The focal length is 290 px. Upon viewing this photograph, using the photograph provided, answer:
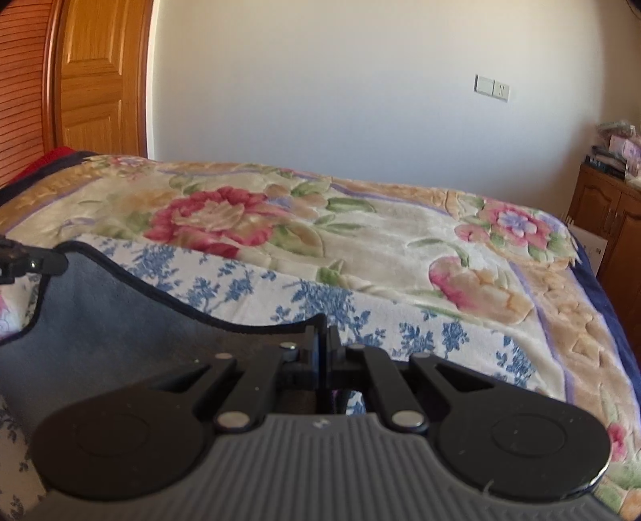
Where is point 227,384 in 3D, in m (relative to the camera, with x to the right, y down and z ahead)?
(-0.026, 0.034, 0.075)

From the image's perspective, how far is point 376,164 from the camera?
1350 mm

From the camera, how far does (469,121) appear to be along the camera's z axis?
1.127 m

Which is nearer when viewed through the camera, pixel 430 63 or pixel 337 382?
pixel 337 382

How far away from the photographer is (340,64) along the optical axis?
1156 millimetres

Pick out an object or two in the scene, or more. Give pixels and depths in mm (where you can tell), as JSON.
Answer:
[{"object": "towel", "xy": [120, 321], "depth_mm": 187}, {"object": "wooden door", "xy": [92, 76]}]

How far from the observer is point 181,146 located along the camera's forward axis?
1.562 metres

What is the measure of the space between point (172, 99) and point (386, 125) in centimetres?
125.4

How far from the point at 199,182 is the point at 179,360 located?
55.7 cm

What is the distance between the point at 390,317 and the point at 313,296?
7.9 centimetres

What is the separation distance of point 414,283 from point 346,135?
44.80 inches

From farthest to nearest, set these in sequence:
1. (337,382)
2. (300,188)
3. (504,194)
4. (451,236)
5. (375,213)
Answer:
1. (504,194)
2. (300,188)
3. (375,213)
4. (451,236)
5. (337,382)

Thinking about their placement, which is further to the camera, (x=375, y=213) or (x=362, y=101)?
(x=362, y=101)

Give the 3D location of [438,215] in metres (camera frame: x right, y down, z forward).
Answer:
(0.235, -0.095, 0.562)

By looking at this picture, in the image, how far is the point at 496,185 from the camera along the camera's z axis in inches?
48.15

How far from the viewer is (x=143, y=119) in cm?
144.3

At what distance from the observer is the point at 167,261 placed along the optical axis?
335mm

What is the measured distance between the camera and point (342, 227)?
1.682 feet
